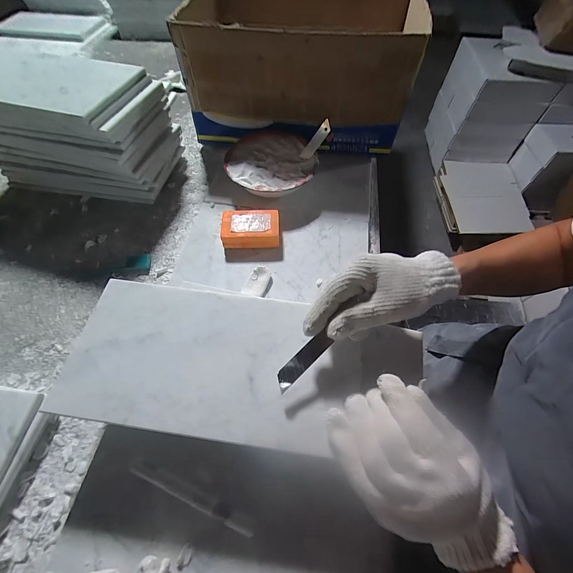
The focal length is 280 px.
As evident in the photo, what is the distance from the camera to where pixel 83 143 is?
1.432 feet

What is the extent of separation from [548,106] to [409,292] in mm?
1694

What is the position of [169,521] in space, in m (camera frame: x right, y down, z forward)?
(-0.120, 0.243, 0.292)

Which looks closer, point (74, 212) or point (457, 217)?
point (74, 212)

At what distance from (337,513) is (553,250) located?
1.182ft

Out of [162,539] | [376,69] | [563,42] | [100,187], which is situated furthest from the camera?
[563,42]

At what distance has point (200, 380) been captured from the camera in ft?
0.931

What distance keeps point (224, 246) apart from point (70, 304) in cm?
24.8

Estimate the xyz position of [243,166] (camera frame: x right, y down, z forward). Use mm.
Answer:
(-75, -209, 492)

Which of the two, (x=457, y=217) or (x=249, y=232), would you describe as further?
(x=457, y=217)

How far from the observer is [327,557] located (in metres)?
0.274

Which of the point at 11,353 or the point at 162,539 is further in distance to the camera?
the point at 11,353

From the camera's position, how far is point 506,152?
56.71 inches

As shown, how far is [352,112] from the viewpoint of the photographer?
0.515m

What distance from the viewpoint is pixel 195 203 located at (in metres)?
0.536

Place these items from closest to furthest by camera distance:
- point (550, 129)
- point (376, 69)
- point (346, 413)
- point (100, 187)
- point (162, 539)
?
point (346, 413) → point (162, 539) → point (376, 69) → point (100, 187) → point (550, 129)

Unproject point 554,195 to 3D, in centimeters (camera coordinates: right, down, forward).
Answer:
(128.4, -43.6, 135.2)

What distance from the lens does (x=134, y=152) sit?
18.18 inches

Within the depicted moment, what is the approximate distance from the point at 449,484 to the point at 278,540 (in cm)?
18.4

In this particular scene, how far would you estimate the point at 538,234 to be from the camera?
324 millimetres

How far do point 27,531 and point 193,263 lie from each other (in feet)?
1.163

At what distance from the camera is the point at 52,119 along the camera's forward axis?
0.404 m

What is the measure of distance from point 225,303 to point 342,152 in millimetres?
434
